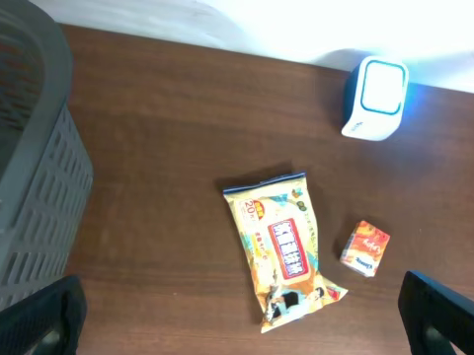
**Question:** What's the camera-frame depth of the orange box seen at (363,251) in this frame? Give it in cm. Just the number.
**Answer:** 51.5

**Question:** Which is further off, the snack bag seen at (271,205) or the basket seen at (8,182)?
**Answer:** snack bag

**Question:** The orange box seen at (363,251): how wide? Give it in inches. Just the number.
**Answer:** 2.3

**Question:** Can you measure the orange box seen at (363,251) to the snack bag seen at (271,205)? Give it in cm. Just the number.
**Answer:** 17.0

